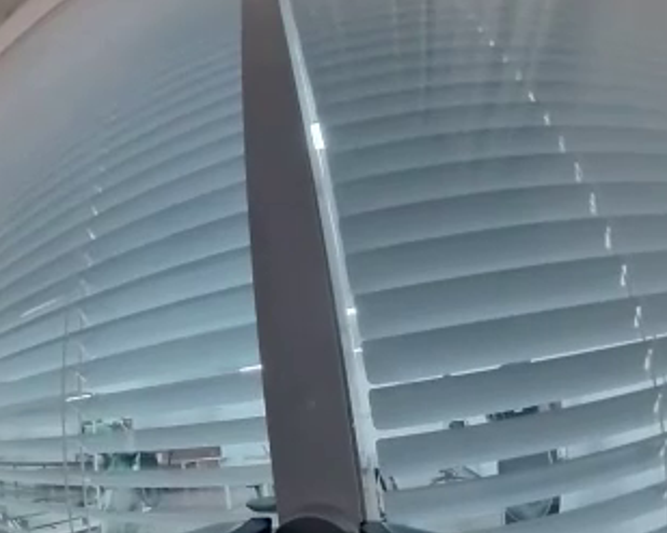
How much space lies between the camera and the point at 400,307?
14.5 cm

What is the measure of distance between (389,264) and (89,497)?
0.782ft

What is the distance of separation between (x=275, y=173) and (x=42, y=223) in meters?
0.279

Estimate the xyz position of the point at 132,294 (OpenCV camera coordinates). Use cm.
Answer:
(-13.1, 1.3, 19.6)

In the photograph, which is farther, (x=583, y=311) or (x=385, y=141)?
(x=385, y=141)

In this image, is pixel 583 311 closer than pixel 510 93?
Yes

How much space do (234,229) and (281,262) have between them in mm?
79

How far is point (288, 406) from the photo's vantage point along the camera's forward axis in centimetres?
10.4

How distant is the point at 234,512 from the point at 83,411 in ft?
0.434

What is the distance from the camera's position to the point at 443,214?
0.164 meters

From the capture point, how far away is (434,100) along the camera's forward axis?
0.665 ft

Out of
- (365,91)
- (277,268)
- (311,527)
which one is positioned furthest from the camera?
(365,91)

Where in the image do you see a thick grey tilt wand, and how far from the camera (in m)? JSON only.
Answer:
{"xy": [294, 322], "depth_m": 0.117}

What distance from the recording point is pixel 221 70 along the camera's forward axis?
0.273 meters

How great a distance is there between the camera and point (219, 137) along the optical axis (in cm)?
23.3

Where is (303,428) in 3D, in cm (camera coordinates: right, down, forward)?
(-1.0, 5.4, 10.1)

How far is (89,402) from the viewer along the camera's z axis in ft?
0.567

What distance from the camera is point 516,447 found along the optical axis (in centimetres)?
11.2
